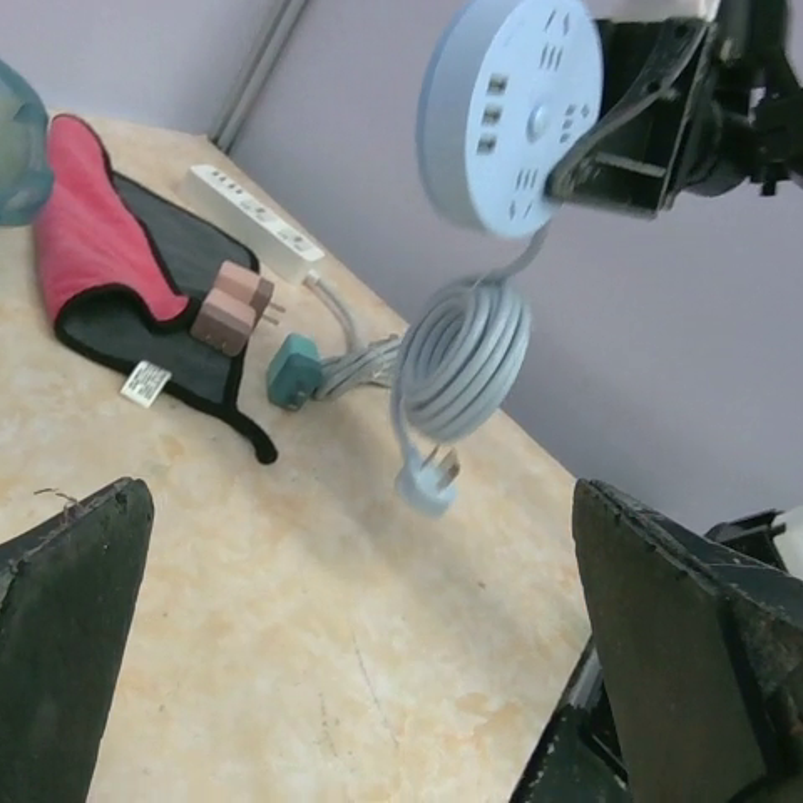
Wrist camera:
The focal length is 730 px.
Operator: quick check: the round blue socket hub at [512, 87] left or right of the tool tip
Answer in a sentence.
Robot: Relative to the end effector, the round blue socket hub at [512, 87] falls on the right.
Operator: Looking down the gripper's axis, how far ahead of the tips is the round blue socket hub at [512, 87]? Answer in a sentence.
Robot: The forward offset of the round blue socket hub at [512, 87] from the gripper's fingertips along the gripper's pointing direction is 22.5 centimeters.
